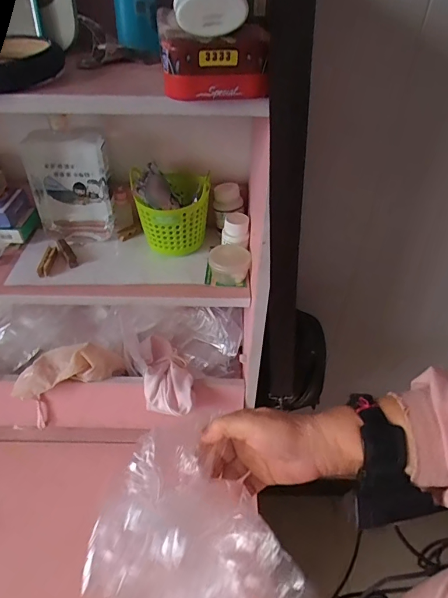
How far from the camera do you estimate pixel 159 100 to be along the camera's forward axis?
0.328m

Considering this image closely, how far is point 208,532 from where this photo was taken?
0.346 m

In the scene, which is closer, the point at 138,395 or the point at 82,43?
the point at 82,43

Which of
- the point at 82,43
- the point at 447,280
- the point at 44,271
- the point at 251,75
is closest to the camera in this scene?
the point at 251,75

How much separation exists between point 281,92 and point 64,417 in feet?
1.814

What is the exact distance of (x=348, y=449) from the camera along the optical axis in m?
0.365

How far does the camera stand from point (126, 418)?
621mm

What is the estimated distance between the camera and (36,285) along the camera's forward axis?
0.523 metres

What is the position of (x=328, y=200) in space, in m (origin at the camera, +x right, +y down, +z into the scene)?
(0.183, -0.172, 0.705)

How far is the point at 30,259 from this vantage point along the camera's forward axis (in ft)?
1.808

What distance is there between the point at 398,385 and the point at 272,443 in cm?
70.2

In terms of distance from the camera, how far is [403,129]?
0.475 meters

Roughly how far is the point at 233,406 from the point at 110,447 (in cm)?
20.3

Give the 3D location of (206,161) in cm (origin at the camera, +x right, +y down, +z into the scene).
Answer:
(-2.6, -20.3, 58.8)

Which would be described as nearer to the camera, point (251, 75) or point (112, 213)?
point (251, 75)

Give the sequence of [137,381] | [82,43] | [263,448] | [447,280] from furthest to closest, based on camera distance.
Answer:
[447,280], [137,381], [82,43], [263,448]

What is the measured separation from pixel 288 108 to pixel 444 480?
35.4 centimetres

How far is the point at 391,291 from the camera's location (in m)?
0.832

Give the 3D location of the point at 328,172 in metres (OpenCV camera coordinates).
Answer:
(0.170, -0.207, 0.659)

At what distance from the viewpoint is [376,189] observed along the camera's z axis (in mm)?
630

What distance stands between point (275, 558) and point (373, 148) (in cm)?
48.9

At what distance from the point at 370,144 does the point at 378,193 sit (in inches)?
4.43

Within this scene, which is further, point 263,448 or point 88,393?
point 88,393
